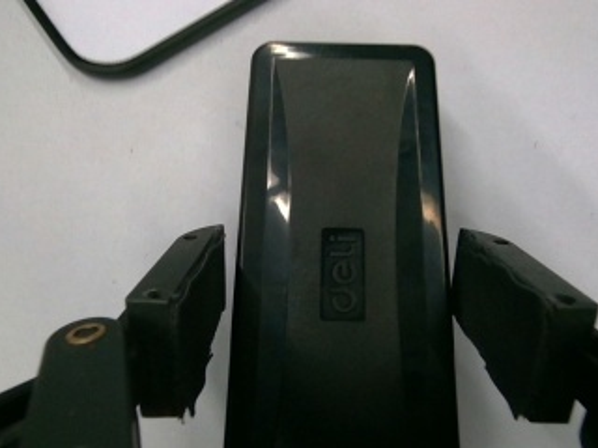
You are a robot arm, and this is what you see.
(1) Need the closer of the eraser at pixel <339, 140> and the surface at <501, 36> to the camera.
[A] the surface at <501, 36>
[B] the eraser at pixel <339, 140>
Solution: B
(2) Estimate how far from the lens the surface at <468, 109> is.
[A] 7.2 cm
[B] 13.3 cm
[C] 24.4 cm
[D] 3.9 cm
Solution: B
(3) Distance of the surface at <279, 62> from the lens?
[A] 9.3 cm
[B] 4.4 cm
[C] 2.1 cm
Solution: A
(4) Need depth of the surface at <197, 103> from the camera.
[A] 76.0 cm
[B] 42.4 cm
[C] 13.2 cm
[D] 23.7 cm
Solution: C
(5) Depth estimate for the surface at <384, 140>, please.
[A] 14.8 cm
[B] 25.0 cm
[C] 42.4 cm
[D] 8.8 cm
Solution: D
